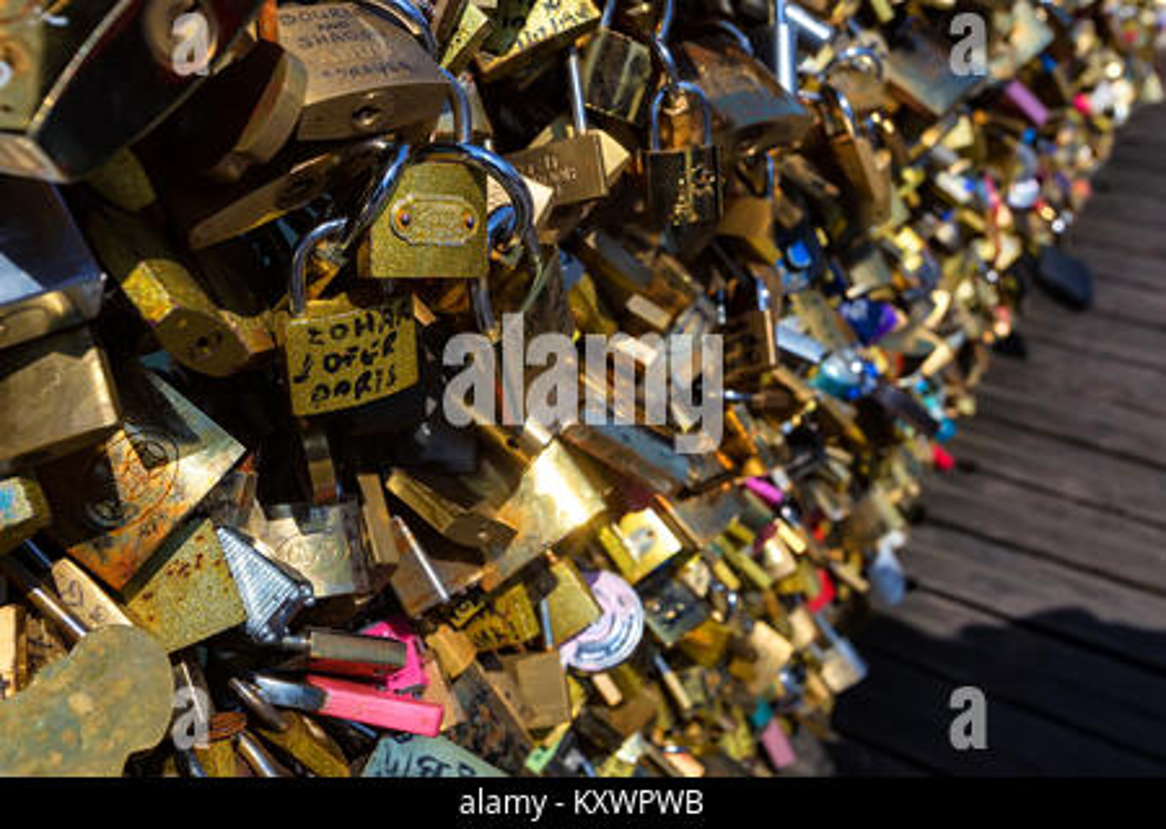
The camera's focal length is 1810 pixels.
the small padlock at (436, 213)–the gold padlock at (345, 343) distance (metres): 0.046
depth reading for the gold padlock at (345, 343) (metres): 0.526
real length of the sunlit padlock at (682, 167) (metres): 0.050
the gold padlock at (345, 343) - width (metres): 0.039
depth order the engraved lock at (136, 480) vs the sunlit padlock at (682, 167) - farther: sunlit padlock
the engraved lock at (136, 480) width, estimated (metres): 0.055
